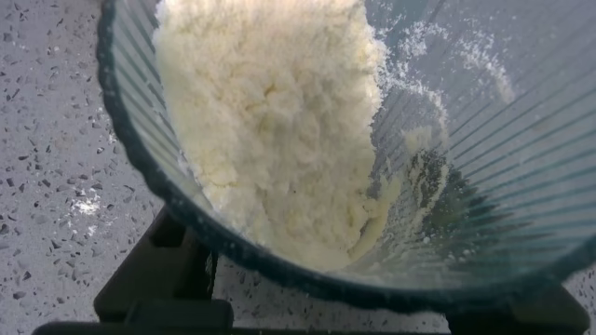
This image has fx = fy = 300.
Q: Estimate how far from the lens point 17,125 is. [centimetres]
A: 12.8 cm
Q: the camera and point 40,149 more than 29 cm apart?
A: Nope
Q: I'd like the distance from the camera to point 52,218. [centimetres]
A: 12.4 cm
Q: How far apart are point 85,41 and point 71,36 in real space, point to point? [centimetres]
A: 0.6 cm
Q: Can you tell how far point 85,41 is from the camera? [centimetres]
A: 14.3 cm
